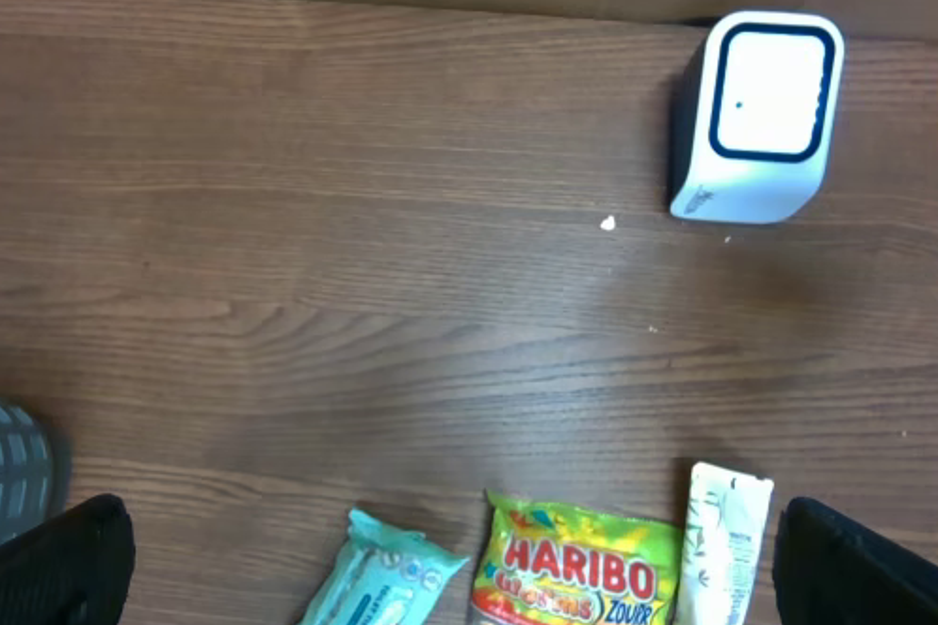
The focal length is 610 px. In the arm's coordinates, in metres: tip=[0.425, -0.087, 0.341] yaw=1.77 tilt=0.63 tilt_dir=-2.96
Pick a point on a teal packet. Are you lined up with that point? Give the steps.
Teal packet: at (394, 569)
Spot straight below the gripper: (436, 449)
Gap right in the image: about -0.028 m
Gap up in the image: about -0.076 m
Image right, in the arm's axes = (cos(yaw), sin(yaw)) = (cos(1.77), sin(1.77)) = (-0.198, 0.980)
Image up, in the arm's axes = (-sin(yaw), cos(yaw)) = (-0.980, -0.198)
Move = gap right * image right + gap up * image up = -0.028 * (-0.198, 0.980) + (-0.076) * (-0.980, -0.198) = (0.080, -0.012) m
Goal = tip + move = (0.425, -0.087) + (0.080, -0.012) = (0.505, -0.099) m
Distance to move = sqrt(0.080^2 + (-0.012)^2) = 0.081 m
Lined up (within 0.02 m)? 0.081 >= 0.02, so no
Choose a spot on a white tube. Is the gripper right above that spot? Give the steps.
White tube: at (729, 494)
Spot straight below the gripper: (436, 449)
Gap right in the image: about 0.193 m
Gap up in the image: about -0.028 m
Image right, in the arm's axes = (cos(yaw), sin(yaw)) = (cos(1.77), sin(1.77)) = (-0.198, 0.980)
Image up, in the arm's axes = (-sin(yaw), cos(yaw)) = (-0.980, -0.198)
Move = gap right * image right + gap up * image up = 0.193 * (-0.198, 0.980) + (-0.028) * (-0.980, -0.198) = (-0.011, 0.195) m
Goal = tip + move = (0.425, -0.087) + (-0.011, 0.195) = (0.414, 0.108) m
Distance to move = sqrt((-0.011)^2 + 0.195^2) = 0.195 m
Lined up (within 0.02 m)? 0.195 >= 0.02, so no
